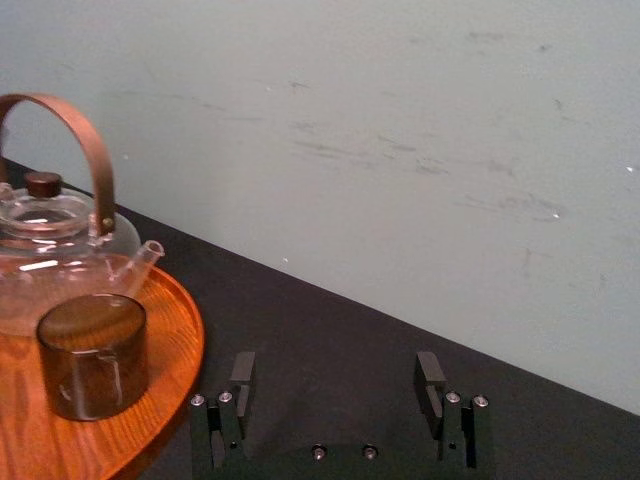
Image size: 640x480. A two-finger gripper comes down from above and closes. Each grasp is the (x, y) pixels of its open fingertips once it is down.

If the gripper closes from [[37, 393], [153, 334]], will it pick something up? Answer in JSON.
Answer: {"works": true}

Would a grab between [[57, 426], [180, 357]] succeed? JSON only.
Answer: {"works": false, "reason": "slips"}

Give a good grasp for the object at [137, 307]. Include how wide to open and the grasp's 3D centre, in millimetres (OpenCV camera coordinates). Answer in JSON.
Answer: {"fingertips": [[19, 373], [162, 346]], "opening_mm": 87, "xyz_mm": [-158, 79, 274]}

